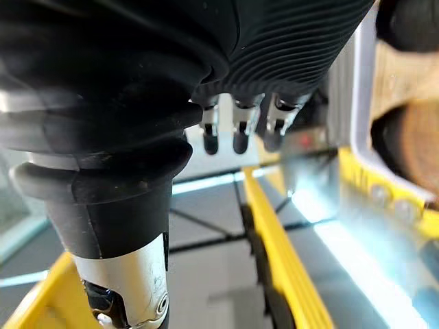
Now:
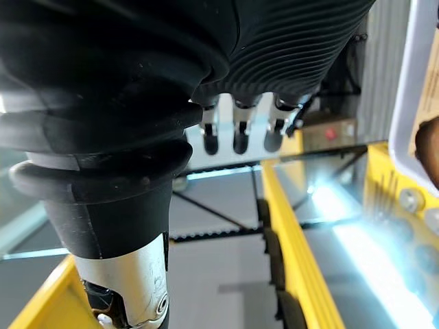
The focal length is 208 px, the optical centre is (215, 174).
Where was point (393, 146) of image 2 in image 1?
[355, 143]
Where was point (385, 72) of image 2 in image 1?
[349, 81]
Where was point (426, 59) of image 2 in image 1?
[375, 65]
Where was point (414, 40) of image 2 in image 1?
[364, 49]
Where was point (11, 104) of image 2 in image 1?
on the gripper
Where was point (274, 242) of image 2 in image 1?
[259, 243]
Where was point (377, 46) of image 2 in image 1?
[340, 58]
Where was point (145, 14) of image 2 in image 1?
on the gripper
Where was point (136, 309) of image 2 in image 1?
on the gripper
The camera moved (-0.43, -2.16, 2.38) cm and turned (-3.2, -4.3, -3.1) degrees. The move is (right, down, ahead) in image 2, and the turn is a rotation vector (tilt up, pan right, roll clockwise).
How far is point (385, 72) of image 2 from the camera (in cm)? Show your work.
Match in image 1: (349, 81)
Lens distortion: small
Corrected for the turn = (349, 81) rotated by (3.2, 4.3, 3.1) degrees = (382, 70)
Disparity in x = 382 − 385 = -3 px, too small to triangulate
Depth by eye ≈ 107.9 cm
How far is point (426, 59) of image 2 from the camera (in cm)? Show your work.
Match in image 1: (375, 65)
Lens distortion: too large to triangulate
Depth by eye ≈ 34.4 cm
